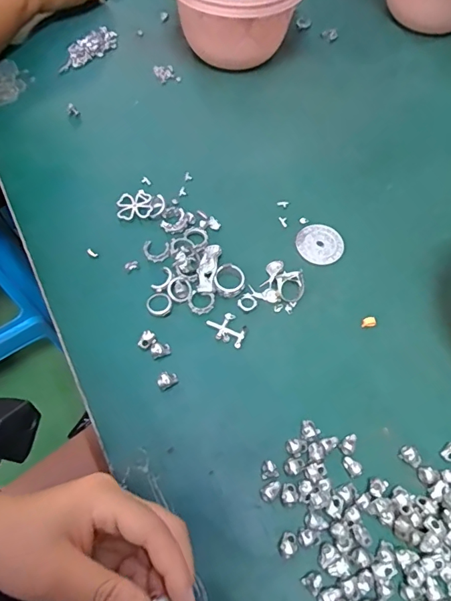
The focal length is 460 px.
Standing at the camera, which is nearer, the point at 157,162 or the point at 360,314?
the point at 360,314

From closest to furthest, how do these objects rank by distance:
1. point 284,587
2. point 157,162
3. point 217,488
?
point 284,587
point 217,488
point 157,162

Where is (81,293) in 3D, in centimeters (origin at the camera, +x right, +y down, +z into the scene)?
(-12.1, -0.6, 38.5)

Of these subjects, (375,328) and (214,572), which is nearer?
(214,572)

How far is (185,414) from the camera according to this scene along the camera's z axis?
344 millimetres

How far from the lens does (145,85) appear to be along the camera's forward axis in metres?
0.50

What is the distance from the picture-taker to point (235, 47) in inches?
19.13

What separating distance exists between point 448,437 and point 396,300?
0.12 meters

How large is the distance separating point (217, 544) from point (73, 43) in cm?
53.7

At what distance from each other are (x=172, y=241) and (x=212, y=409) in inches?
6.05

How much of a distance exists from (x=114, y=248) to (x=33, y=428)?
180 millimetres

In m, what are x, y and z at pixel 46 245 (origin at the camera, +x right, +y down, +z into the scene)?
(-0.161, -0.050, 0.409)

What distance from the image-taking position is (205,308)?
1.247 feet

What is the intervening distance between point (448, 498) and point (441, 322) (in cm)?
14.1

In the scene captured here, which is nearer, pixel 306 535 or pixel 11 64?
pixel 306 535

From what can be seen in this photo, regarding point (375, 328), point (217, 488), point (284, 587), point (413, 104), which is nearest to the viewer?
point (284, 587)

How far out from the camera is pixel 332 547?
297mm

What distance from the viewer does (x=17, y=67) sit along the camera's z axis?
50.7 centimetres

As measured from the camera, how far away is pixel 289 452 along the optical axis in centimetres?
32.6

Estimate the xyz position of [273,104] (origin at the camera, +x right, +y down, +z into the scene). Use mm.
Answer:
(53, -217, 504)

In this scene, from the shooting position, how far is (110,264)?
399 mm

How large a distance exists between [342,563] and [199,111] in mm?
437

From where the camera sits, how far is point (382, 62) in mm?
536
